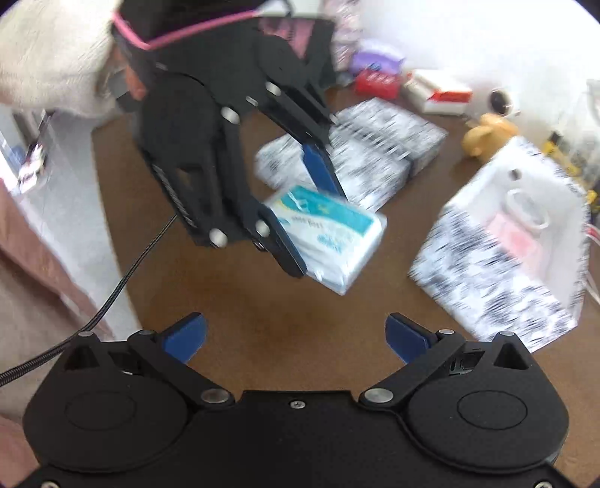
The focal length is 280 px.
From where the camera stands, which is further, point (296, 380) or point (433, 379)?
point (296, 380)

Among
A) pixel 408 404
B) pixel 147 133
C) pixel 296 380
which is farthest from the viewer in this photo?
pixel 296 380

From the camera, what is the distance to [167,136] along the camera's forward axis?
11.7 centimetres

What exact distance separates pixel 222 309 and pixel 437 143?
13.61 inches

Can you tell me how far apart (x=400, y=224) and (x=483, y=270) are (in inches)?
4.54

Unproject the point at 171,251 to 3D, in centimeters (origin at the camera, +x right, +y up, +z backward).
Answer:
(-10.8, 0.5, -25.9)

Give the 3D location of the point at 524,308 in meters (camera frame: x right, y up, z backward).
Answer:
(0.164, -0.035, -0.141)

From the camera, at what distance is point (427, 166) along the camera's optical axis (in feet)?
1.08

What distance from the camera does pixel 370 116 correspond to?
34.9 centimetres

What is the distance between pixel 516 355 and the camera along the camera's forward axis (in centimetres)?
6.1

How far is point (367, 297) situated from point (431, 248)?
65 mm

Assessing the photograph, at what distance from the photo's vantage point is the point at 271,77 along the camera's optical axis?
0.15 metres

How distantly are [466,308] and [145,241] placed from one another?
0.989 ft

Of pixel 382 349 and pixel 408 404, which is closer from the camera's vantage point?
pixel 408 404

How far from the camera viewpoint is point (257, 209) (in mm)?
155

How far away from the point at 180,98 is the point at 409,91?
55.5cm

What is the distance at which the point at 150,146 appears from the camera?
0.374 feet

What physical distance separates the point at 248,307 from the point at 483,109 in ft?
2.08

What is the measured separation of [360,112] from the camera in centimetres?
35.6

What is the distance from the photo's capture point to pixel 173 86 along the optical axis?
11.3 centimetres

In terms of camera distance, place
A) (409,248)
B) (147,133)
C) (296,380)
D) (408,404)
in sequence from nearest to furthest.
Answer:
(408,404), (147,133), (296,380), (409,248)

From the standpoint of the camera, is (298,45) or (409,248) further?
(298,45)

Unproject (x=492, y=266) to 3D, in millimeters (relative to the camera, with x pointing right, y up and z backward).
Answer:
(139, -6, -154)
